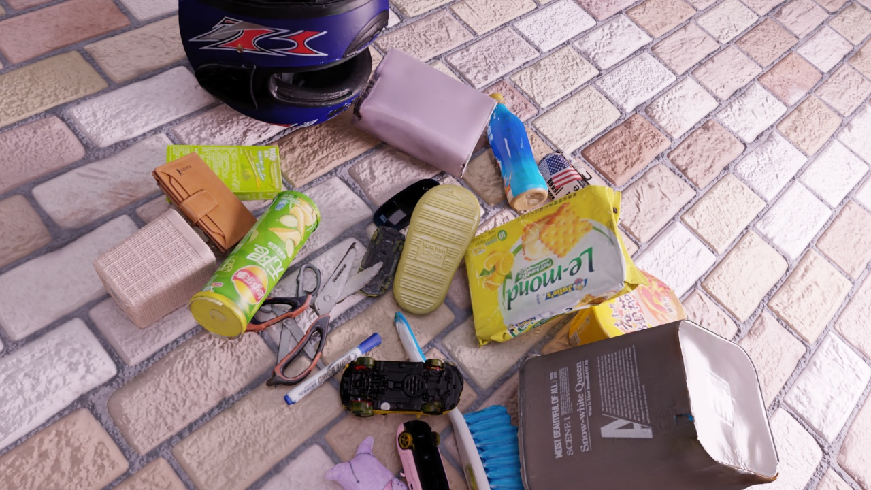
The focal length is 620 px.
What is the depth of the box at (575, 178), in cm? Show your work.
Edges: (552, 199), (605, 184)
True span across the view ≈ 8.9 cm
Span in the image = √((605 − 552)² + (199 − 184)²) = 55 px
Depth = focal length × true span / span in the image = 620 × 8.9 / 55 = 100.3 cm
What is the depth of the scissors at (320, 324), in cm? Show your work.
Edges: (379, 262), (267, 385)
True span across the view ≈ 21.5 cm
Span in the image = √((379 − 267)² + (385 − 262)²) = 166 px
Depth = focal length × true span / span in the image = 620 × 21.5 / 166 = 80.3 cm
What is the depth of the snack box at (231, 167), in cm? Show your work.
Edges: (166, 162), (280, 163)
True span across the view ≈ 16.3 cm
Span in the image = √((280 − 166)² + (163 − 162)²) = 114 px
Depth = focal length × true span / span in the image = 620 × 16.3 / 114 = 88.6 cm
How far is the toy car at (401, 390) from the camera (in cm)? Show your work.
Edges: (339, 386), (463, 386)
True span across the view ≈ 15.2 cm
Span in the image = 463 − 339 = 124 px
Depth = focal length × true span / span in the image = 620 × 15.2 / 124 = 76.0 cm
